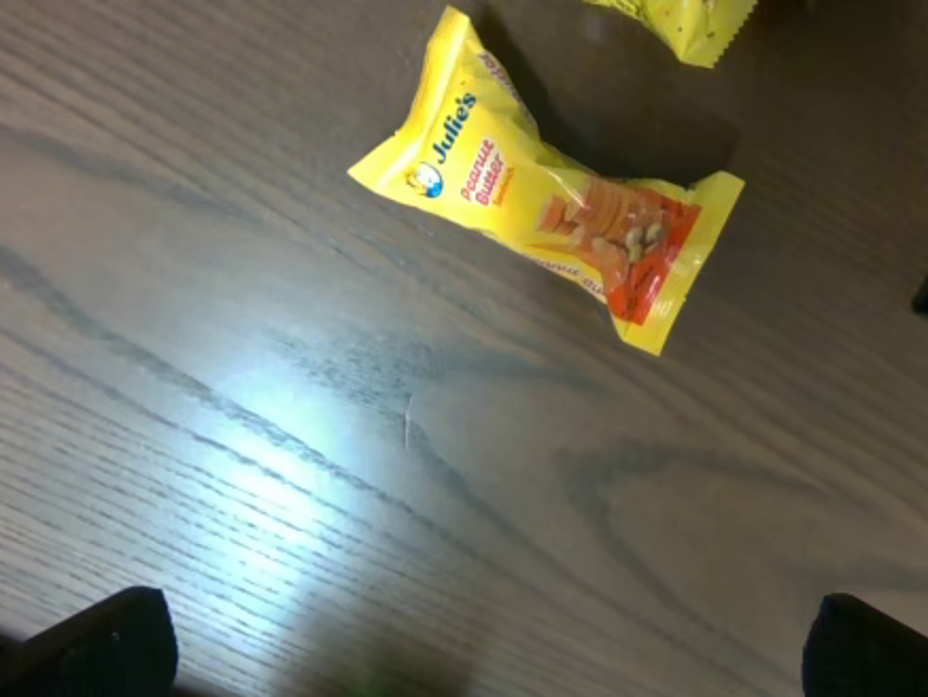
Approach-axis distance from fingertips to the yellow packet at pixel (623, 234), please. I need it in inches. 5.8 inches
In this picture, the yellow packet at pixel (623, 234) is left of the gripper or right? right
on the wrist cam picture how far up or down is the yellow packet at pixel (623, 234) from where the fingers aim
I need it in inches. 0.7 inches up
